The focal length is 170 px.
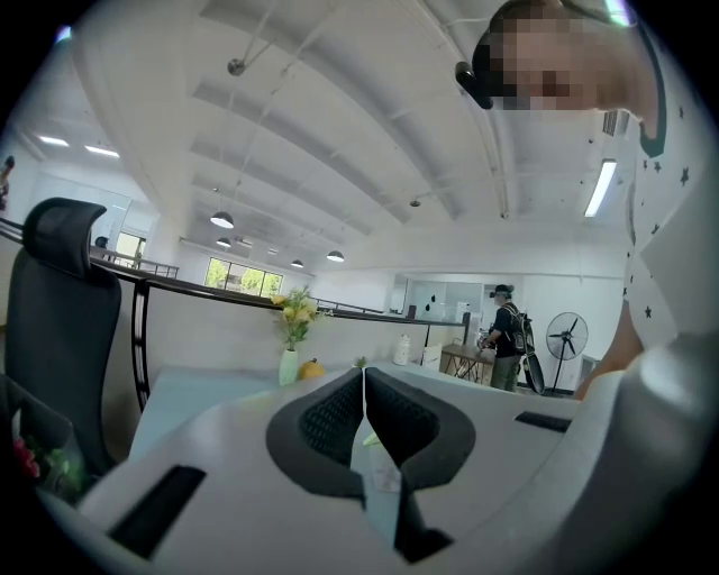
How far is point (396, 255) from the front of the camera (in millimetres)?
4808

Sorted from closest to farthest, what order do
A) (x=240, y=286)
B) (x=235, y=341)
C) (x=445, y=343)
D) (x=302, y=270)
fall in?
(x=235, y=341)
(x=445, y=343)
(x=240, y=286)
(x=302, y=270)

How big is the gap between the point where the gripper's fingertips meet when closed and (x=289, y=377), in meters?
0.482

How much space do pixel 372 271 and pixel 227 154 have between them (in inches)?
194.30

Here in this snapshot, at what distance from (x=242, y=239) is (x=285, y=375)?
20.208 ft

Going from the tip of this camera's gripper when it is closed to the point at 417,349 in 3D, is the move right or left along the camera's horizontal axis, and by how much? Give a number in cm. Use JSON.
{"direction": "right", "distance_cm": 46.3}

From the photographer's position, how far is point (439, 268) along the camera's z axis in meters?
3.947

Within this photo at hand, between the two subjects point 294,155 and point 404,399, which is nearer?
point 404,399

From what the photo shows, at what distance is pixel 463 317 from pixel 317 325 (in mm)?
3528

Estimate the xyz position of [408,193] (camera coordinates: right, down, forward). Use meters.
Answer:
(1.067, -2.074, 3.512)

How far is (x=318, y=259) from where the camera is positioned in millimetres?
5924

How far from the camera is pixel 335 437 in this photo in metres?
0.070

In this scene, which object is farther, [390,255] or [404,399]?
[390,255]

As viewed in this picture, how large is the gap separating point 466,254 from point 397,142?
9.328 ft

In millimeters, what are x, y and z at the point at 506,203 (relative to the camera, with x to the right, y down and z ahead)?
(2723, -1526, 2432)

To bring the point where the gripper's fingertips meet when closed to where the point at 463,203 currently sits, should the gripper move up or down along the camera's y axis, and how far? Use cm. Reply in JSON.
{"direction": "up", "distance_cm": 185.3}

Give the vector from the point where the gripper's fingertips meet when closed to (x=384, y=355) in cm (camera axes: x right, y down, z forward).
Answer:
(14.0, 39.7, 91.0)

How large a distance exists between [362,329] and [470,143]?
9.629 feet

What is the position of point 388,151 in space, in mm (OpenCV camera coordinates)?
(457, -2294, 2442)

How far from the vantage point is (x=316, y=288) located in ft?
19.877

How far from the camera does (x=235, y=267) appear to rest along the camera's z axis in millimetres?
4540

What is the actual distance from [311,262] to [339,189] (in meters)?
2.897

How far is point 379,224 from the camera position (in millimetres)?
4972

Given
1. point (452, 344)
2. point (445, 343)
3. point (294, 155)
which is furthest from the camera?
point (294, 155)

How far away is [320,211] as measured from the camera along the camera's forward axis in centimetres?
453.9

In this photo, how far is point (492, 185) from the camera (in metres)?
2.184
